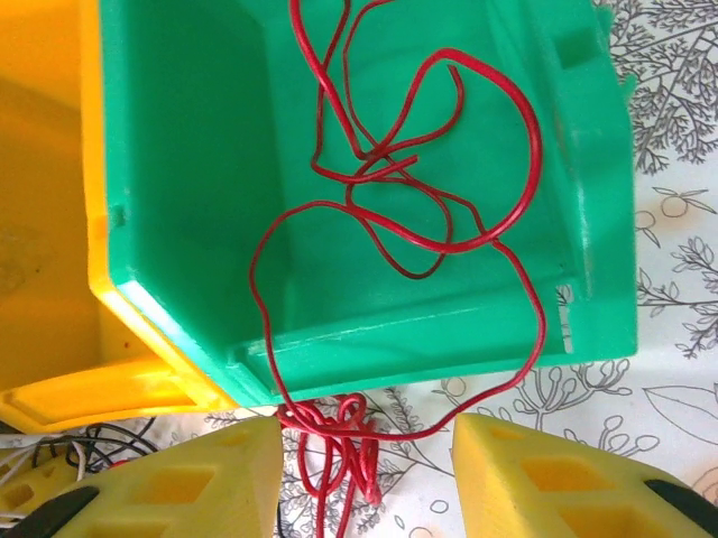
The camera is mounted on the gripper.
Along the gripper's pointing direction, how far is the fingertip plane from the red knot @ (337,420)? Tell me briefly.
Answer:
52 mm in the pointing direction.
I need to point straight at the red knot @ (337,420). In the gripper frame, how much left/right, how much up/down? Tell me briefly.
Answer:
Go 10 mm to the left and 47 mm down.
